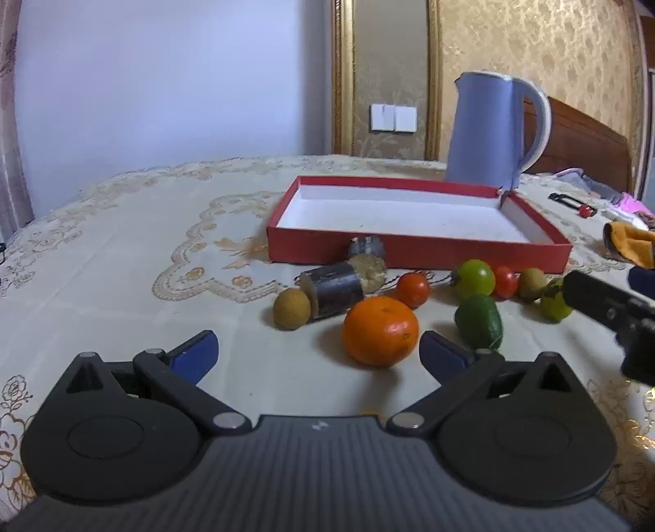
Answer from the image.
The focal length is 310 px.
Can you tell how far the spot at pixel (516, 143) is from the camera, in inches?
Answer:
17.4
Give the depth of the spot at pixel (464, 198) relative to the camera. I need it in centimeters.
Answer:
41.6
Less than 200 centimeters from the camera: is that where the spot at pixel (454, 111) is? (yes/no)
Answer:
yes
